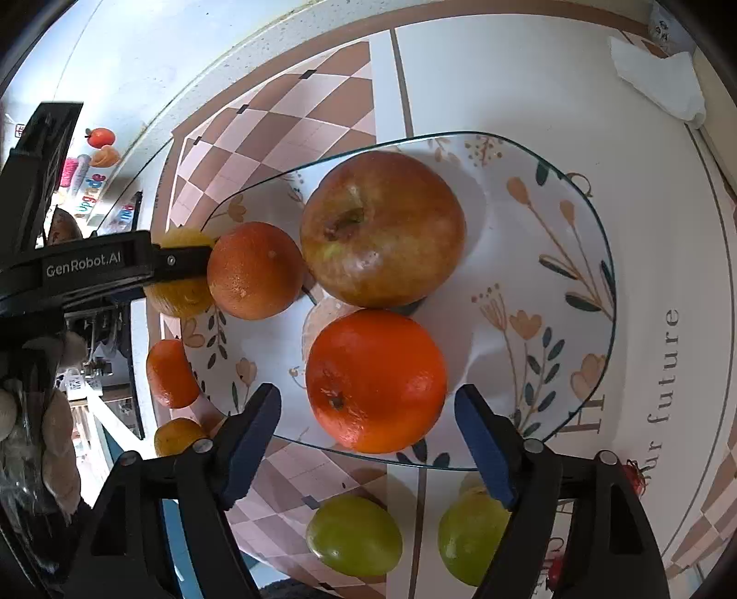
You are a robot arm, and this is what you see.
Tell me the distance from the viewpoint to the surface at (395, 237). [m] 0.091 m
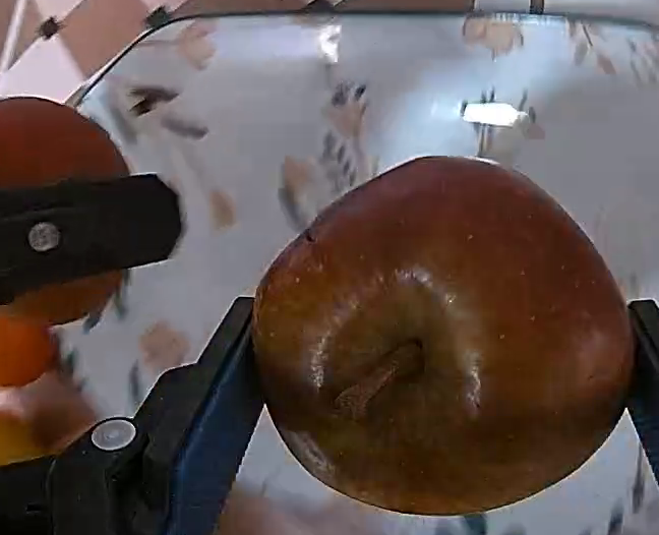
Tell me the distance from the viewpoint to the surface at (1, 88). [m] 0.315 m
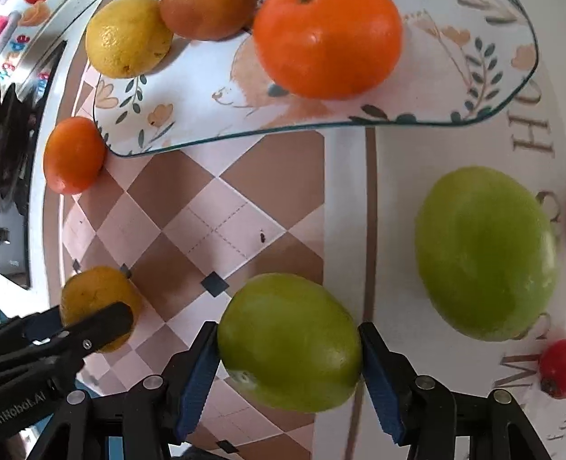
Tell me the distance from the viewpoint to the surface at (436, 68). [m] 0.103 m
